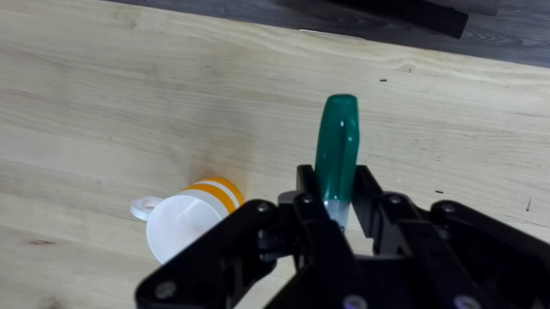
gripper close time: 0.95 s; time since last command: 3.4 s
> Does point 215,255 or point 526,203 sit farther from the camera? Tell me briefly.
Point 526,203 is the farther one.
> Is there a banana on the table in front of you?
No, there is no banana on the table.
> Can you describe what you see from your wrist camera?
A black gripper is holding an object with a green, translucent top above a light wooden table. A white mug with orange stripes is on the table to the left. A dark surface is visible beyond the table's edge at the top.
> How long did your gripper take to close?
My gripper took 0.95 s to close.
> I'm wondering how far point 437,53 is from the mug at pixel 183,222. Tell me briefly.
Around 284 millimeters.
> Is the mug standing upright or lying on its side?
Lying on its side
> How far into the scene is the mug at pixel 183,222, counting from the camera? Tell me briefly.
276 millimeters or so.
> Given point 437,53 and point 337,146, return the one farther from the camera. Tell me briefly.
Point 437,53 sits farther back.
